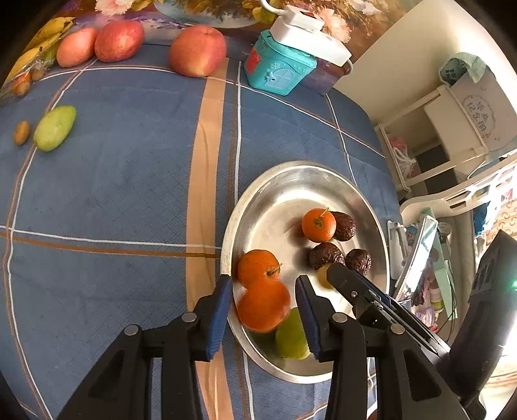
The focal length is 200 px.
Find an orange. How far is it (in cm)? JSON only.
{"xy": [318, 222], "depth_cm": 19.1}
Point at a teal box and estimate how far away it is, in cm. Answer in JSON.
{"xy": [275, 67], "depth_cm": 20.3}
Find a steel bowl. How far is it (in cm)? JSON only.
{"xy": [270, 210], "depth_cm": 19.7}
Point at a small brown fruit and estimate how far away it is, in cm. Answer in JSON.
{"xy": [325, 253], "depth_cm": 19.0}
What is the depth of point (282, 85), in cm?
24.2
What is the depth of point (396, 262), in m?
0.295
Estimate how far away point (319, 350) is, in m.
0.062
